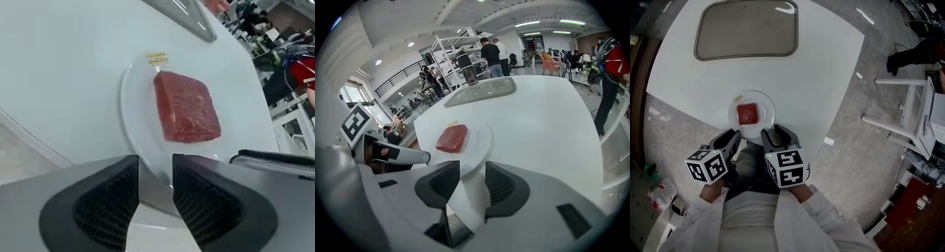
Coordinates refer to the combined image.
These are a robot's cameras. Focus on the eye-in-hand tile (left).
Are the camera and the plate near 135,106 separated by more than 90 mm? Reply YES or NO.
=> YES
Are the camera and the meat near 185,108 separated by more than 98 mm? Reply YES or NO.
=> YES
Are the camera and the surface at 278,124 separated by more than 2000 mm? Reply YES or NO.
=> NO
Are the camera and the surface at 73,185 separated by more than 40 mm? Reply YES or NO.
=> YES
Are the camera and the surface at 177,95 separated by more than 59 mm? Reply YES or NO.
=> YES
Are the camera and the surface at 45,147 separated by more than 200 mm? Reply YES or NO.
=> NO
